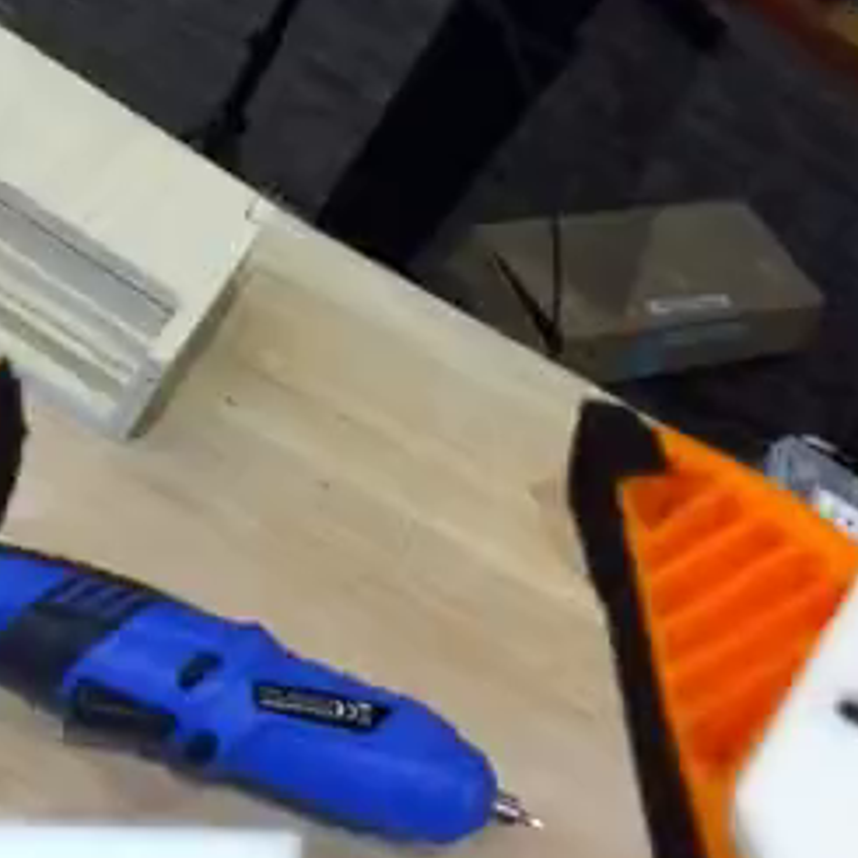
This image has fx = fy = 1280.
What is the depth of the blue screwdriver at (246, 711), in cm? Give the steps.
Actual size ≈ 4.9 cm
Endpoints: (220, 783), (273, 639)
Size in the image = sqrt((273 - 220)^2 + (783 - 639)^2) = 153 px
Distance from the camera = focal length * actual size / size in the image = 1280 * 4.9 / 153 = 41.0 cm
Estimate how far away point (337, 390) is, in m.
0.567
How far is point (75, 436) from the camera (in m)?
0.497
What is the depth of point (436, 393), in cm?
59.0
